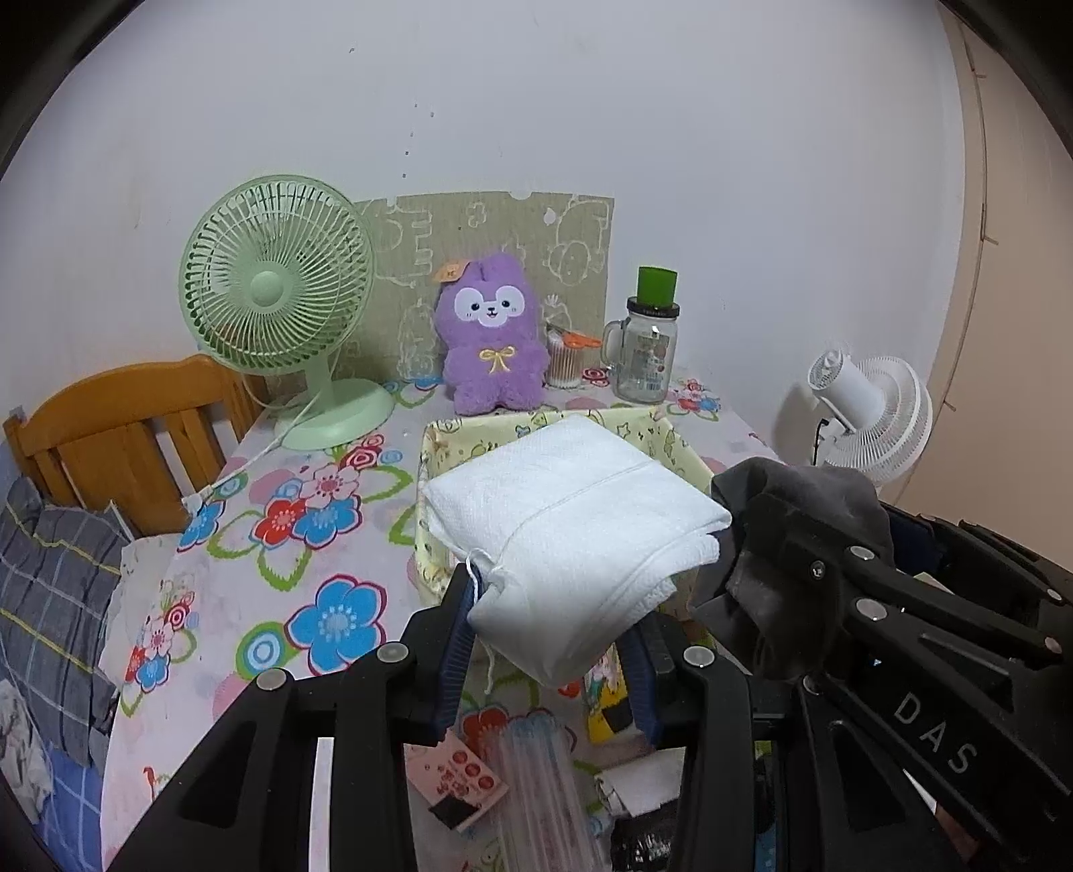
(1) Thinking about their actual sizes, which is smaller, the white towel located at [583, 525] or the purple plush toy located at [486, 316]?
Solution: The white towel
(2) Which way across the photo must the mint-green desk fan located at [277, 264] be dragged so that it reaches the white towel located at [583, 525]? Answer right or left.
Solution: Right
(3) The location of the purple plush toy located at [486, 316]: how do I move the flower-print cloth located at [292, 570] there, using the camera's left/right, up/down and forward/back?
Solution: 15 cm right, then 28 cm up, then 19 cm forward
(4) Tell me whether the mint-green desk fan located at [277, 264] has to head closer to the camera or farther from the camera to reach the purple plush toy located at [486, 316].
Solution: Farther
